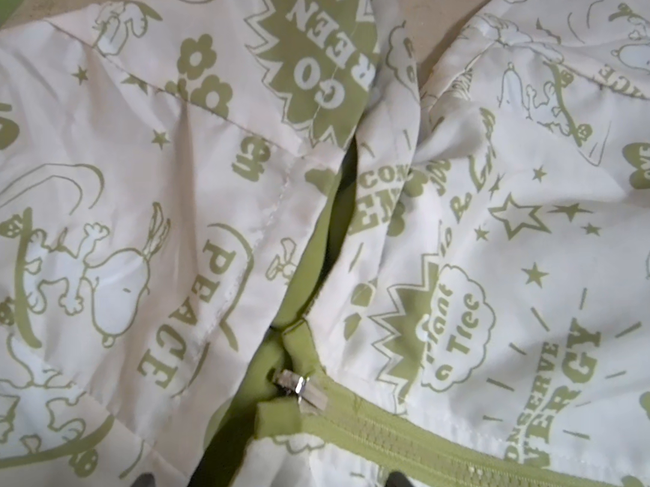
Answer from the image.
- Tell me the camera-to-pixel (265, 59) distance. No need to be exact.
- 6 inches
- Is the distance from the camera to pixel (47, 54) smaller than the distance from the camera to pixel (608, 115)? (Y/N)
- Y
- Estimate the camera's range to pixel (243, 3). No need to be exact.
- 6 inches
